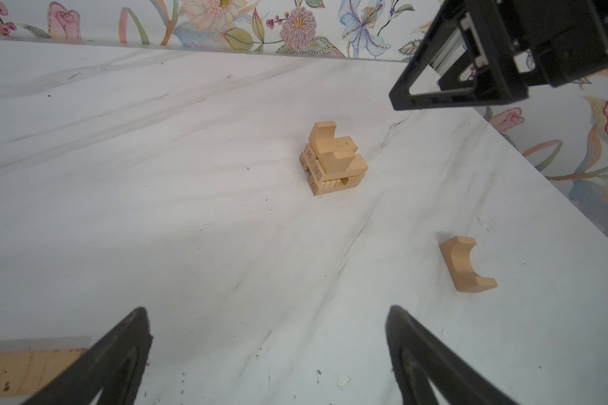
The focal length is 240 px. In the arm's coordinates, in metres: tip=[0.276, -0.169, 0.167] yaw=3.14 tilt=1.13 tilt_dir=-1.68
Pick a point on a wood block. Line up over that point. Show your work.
Wood block: pixel (457, 247)
Spot straight below the gripper: (228, 356)
Error right in the image ≈ 0.287 m
Error up in the image ≈ 0.110 m
Image right, in the arm's axes = (cos(yaw), sin(yaw)) = (cos(3.14), sin(3.14)) = (-1.000, 0.002)
Image up, in the arm's axes = (-sin(yaw), cos(yaw)) = (-0.002, -1.000)
Move = error right × image right + error up × image up = 0.287 × (-1.000, 0.002) + 0.110 × (-0.002, -1.000) = (-0.287, -0.109) m
New position = tip + move = (0.276, -0.169) + (-0.287, -0.109) = (-0.011, -0.278) m
Length of the move = √((-0.287)² + (-0.109)²) = 0.307 m
Lined up already (within 0.02 m)? 0.307 ≥ 0.02, so no
